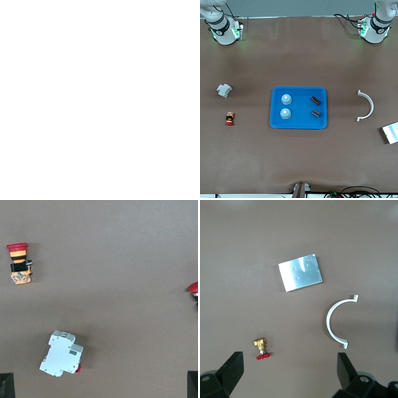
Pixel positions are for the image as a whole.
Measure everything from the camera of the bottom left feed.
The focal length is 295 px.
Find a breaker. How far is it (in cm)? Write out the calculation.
Pixel: (61, 354)
Edge pixels: (56, 376), (71, 334)
Apparent size = sqrt((71 - 56)^2 + (376 - 334)^2) = 45 px
Physical size ≈ 8.3 cm
Depth = focal length * physical size / apparent size = 295 * 8.3 / 45 = 54.4 cm
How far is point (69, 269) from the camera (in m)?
0.58
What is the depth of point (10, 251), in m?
0.55
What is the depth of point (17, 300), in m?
0.58
